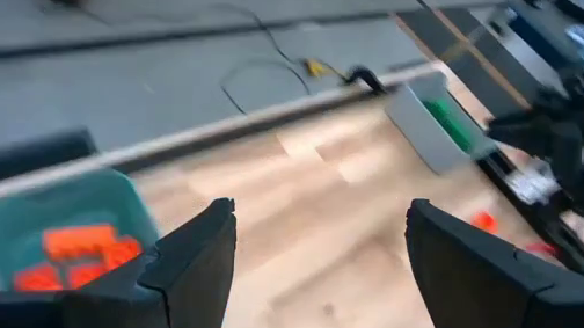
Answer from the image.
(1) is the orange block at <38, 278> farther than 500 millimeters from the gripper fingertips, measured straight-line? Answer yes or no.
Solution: No.
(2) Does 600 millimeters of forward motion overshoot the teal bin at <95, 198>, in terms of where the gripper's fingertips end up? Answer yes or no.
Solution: Yes.
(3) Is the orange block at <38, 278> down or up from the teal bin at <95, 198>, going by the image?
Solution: down
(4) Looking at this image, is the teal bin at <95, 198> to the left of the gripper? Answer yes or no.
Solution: Yes.
